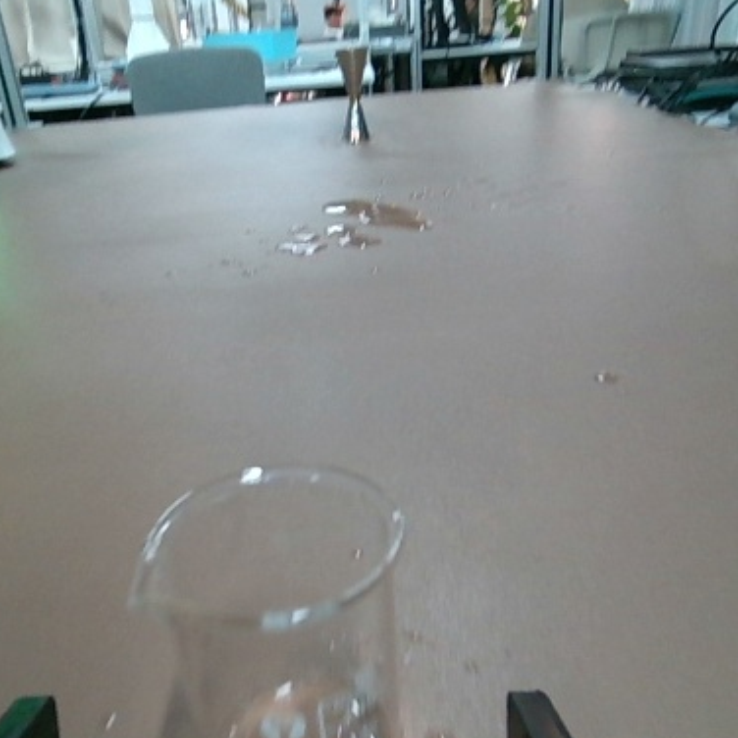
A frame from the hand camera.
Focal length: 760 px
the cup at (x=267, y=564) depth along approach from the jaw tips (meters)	0.072
